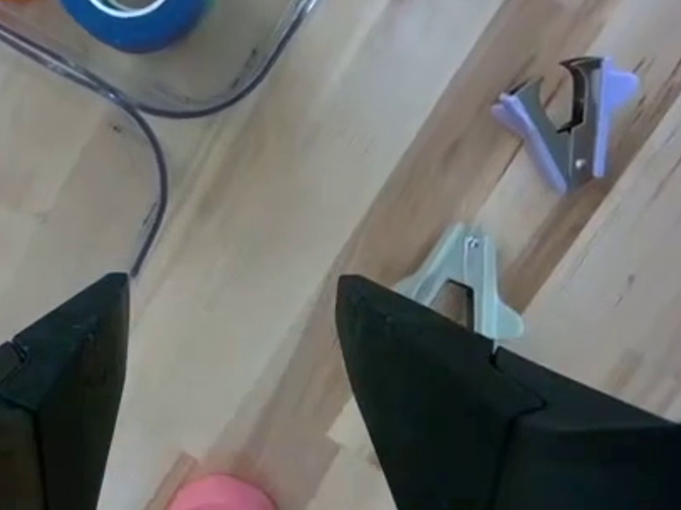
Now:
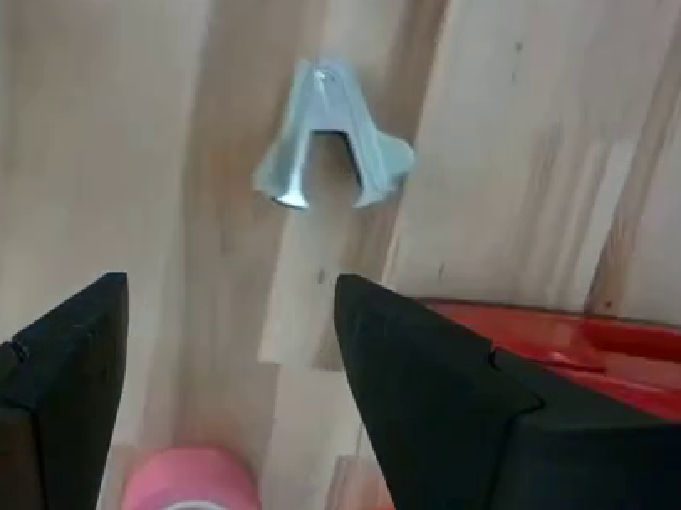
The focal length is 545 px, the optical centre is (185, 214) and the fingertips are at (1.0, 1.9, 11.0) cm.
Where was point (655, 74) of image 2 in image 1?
out of view
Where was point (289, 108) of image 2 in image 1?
[433, 254]
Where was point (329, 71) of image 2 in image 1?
[476, 239]
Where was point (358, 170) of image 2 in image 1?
[473, 320]
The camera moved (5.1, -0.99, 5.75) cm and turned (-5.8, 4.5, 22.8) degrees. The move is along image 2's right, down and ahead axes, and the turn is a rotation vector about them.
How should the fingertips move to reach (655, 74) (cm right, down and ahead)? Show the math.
Same point in image 1: out of view, so can't triangulate
Depth ≈ 20.8 cm
Right of the camera ≈ 18.2 cm
Down from the camera ≈ -5.4 cm
From the fingertips = (right, down, depth) - fingertips = (18.2, -5.4, 20.8) - (1.0, 1.9, 11.0) = (17.2, -7.3, 9.8) cm
Between the fingers? no
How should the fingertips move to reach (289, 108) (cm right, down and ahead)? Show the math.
Same point in image 1: (433, 254)
Lens distortion: small
Corrected for the turn = (433, 254) rotated by (5.8, -4.5, -22.8) degrees = (371, 111)
Disparity in x = 371 - 289 = 82 px
Pixels from centre = 371 - 185 = 186 px
Depth = (focal length * move right - pixels from centre * move ahead) / disparity = (545 * 5.1 - 186 * 5.75) / 82 = (2779.5 - 1069.5) / 82 = 1710 / 82 = 20.9 cm
Right of the camera = (x - centre x) * depth / focal length = (289 - 185) * 20.9 / 545 = 4.0 cm
Down from the camera = (y - centre y) * depth / focal length = (108 - 214) * 20.9 / 545 = -4.1 cm
From the fingertips = (right, down, depth) - fingertips = (4.0, -4.1, 20.9) - (1.0, 1.9, 11.0) = (3.0, -6.0, 9.9) cm
Between the fingers? no
